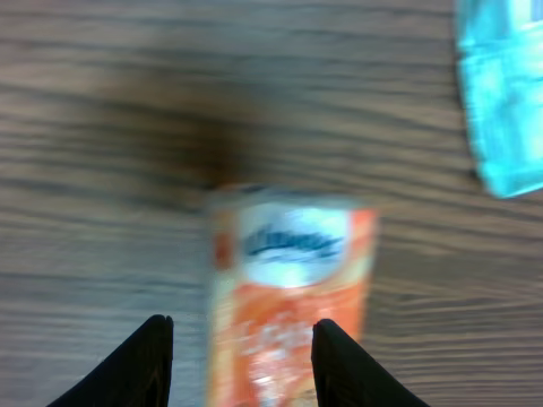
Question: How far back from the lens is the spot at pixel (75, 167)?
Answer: 119 mm, roughly.

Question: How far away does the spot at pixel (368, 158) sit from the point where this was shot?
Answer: Maybe 134 mm.

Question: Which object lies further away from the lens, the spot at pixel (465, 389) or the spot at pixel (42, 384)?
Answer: The spot at pixel (465, 389), I'd say.

